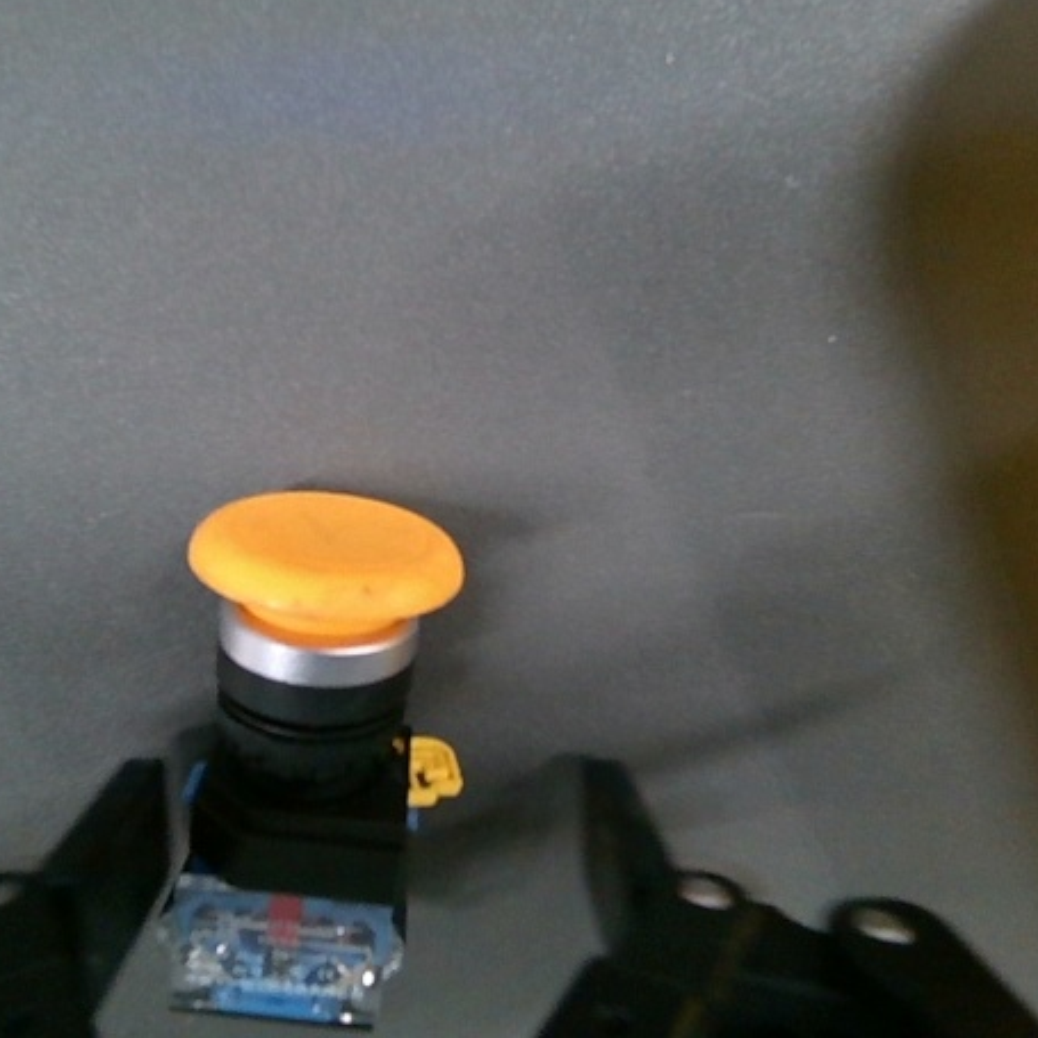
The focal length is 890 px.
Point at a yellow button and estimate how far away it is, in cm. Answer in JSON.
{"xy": [329, 569], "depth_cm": 12.2}
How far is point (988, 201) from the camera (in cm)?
13.2
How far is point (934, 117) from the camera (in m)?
0.130
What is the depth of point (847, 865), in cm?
16.3
